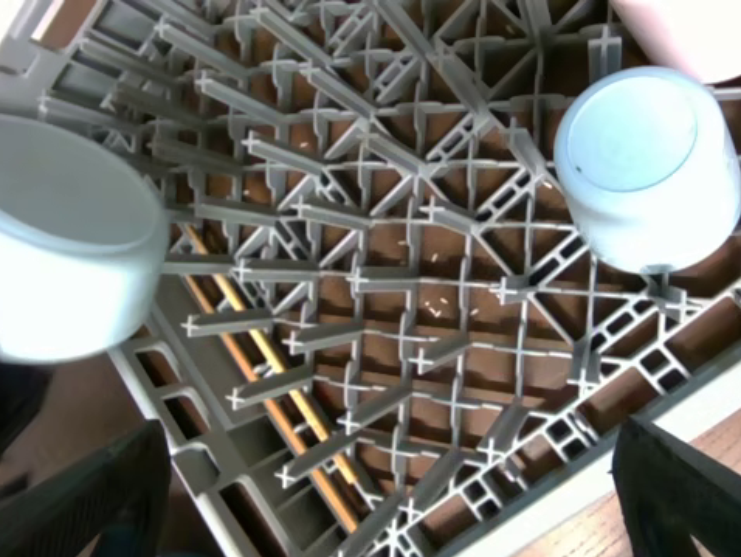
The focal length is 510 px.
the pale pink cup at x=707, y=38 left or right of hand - Right
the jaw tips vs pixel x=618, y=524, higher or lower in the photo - Higher
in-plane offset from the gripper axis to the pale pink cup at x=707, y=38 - Right 13.6 centimetres, up 7.6 centimetres
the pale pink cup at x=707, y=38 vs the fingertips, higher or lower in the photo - Higher
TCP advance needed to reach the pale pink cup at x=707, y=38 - 17.1 centimetres
